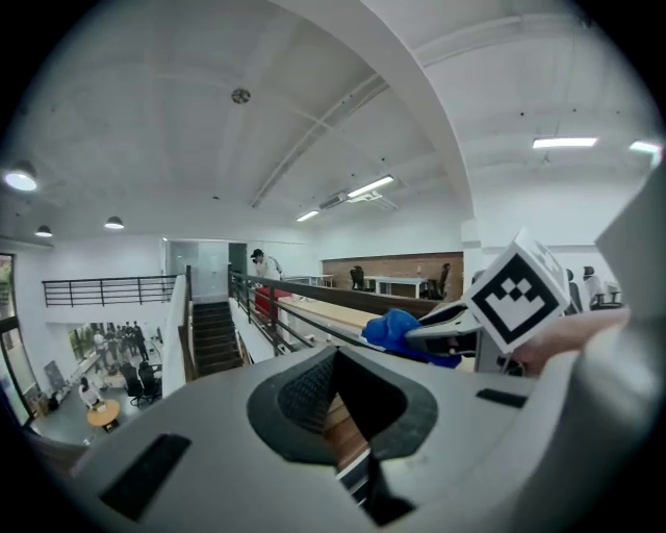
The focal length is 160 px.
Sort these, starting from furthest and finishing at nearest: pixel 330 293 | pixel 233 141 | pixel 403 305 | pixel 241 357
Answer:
pixel 241 357 → pixel 233 141 → pixel 330 293 → pixel 403 305

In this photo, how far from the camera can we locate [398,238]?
391.4 centimetres

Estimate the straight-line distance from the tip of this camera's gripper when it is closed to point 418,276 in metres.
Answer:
4.05

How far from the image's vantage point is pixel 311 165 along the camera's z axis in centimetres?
302.4

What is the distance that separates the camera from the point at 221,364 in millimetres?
2943

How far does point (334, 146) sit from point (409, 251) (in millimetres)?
2918

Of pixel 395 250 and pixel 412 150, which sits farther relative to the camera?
pixel 395 250

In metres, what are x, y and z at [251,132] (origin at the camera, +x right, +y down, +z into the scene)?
(-1.459, -2.393, 2.059)

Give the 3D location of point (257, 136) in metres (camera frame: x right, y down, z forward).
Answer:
(-1.392, -2.394, 2.191)

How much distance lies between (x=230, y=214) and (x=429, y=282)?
6204 mm

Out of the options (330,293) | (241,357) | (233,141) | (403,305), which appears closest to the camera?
(403,305)

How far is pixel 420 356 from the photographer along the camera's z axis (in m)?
0.19

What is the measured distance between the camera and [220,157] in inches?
98.49

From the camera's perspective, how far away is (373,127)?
1971 millimetres

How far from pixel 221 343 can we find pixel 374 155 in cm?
572.9

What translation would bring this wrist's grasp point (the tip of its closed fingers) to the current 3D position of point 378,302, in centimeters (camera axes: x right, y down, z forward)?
(16.7, 8.5, 47.8)

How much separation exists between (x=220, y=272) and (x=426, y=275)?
24.028 ft

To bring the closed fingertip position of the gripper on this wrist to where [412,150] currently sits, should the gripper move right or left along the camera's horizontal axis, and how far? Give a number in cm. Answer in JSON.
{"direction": "right", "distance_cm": 145.5}

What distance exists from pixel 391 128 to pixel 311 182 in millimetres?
2352

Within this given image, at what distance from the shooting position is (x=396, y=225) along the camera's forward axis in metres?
3.91

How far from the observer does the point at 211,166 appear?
269.0 cm

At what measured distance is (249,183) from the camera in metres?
3.74

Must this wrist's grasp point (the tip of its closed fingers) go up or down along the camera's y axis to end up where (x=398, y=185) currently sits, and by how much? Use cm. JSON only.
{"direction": "up", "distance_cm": 202.1}

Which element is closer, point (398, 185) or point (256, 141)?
point (256, 141)

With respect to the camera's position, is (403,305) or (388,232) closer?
(403,305)

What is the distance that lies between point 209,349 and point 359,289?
14.004ft

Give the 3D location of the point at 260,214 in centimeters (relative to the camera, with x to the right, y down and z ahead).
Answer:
(-264.7, -190.3, 520.6)
